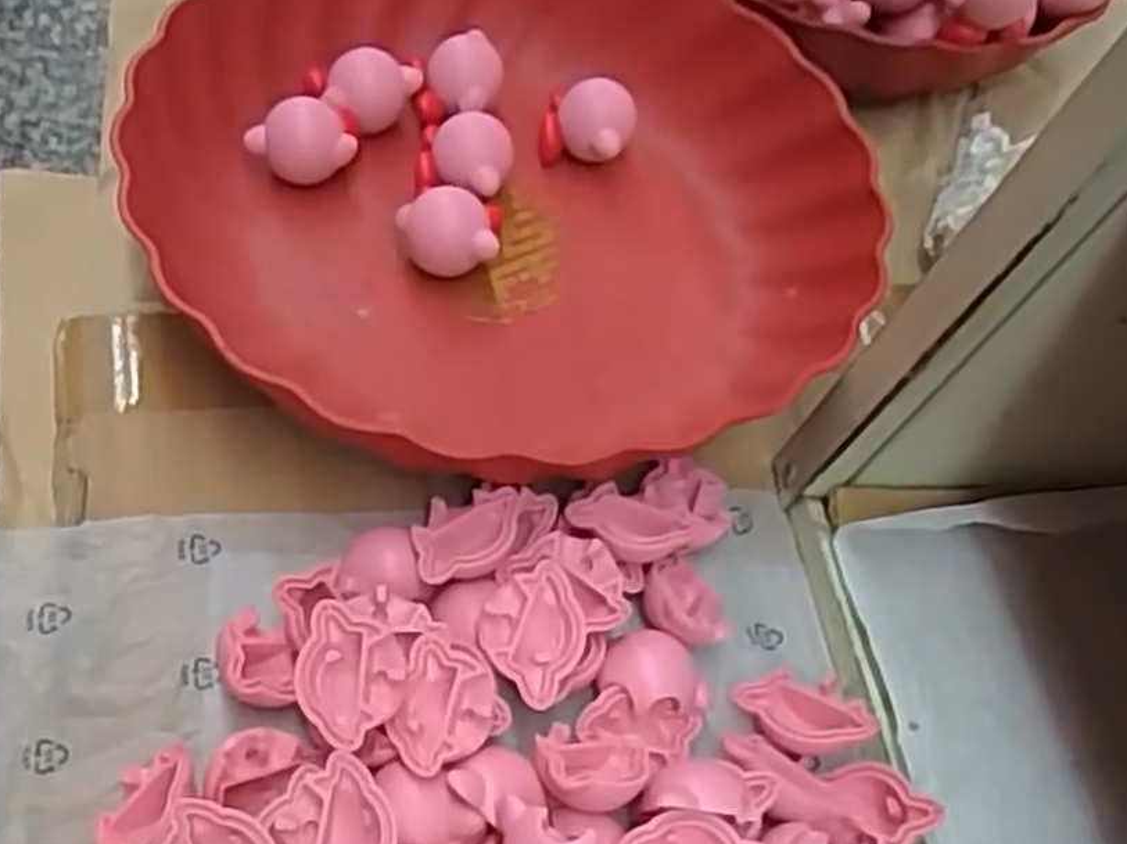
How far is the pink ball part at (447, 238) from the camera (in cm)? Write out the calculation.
Edge pixels: (396, 234), (498, 234)
Actual size: about 3.5 cm
Apparent size = 498 - 396 = 102 px
Focal length: about 1110 px
Distance from the camera = focal length * actual size / apparent size = 1110 * 3.5 / 102 = 38.1 cm
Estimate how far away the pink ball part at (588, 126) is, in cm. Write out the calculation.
Edge pixels: (542, 120), (637, 120)
Actual size: about 3.5 cm
Apparent size = 637 - 542 = 95 px
Distance from the camera = focal length * actual size / apparent size = 1110 * 3.5 / 95 = 40.9 cm
